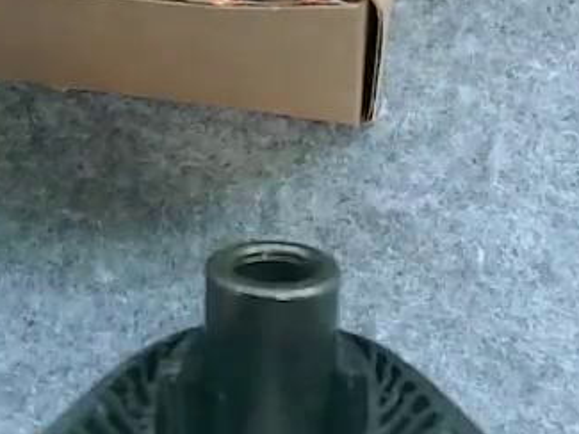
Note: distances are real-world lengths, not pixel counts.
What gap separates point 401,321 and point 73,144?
0.10m

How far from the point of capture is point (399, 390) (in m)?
0.11

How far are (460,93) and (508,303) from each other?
0.06 meters

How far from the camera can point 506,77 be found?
210mm

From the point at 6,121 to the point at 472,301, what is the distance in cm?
13.2

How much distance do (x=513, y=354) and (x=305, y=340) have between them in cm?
9.6

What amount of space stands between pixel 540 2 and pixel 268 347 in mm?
148

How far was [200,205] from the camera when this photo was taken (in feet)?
0.69

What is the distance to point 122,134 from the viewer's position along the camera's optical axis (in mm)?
218

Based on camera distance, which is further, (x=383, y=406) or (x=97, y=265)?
(x=97, y=265)

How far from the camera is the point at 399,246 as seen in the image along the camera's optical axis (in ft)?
0.66

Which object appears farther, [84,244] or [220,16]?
[84,244]

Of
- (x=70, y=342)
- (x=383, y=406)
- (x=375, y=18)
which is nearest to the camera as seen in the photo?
(x=383, y=406)

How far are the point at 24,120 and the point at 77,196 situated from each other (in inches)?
1.06

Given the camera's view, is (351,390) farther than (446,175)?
No

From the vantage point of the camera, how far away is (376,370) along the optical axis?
11.8cm

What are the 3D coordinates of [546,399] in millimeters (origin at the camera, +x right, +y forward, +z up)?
(61, 187, -43)

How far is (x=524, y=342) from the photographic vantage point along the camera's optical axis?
7.53 inches

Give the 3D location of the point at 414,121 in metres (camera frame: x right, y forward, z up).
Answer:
(0.033, 0.210, 0.025)

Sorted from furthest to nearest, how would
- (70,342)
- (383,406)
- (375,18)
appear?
(70,342)
(375,18)
(383,406)

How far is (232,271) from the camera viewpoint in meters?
0.12

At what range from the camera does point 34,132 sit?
8.68 inches

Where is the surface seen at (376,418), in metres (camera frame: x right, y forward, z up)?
(0.012, 0.106, -0.027)
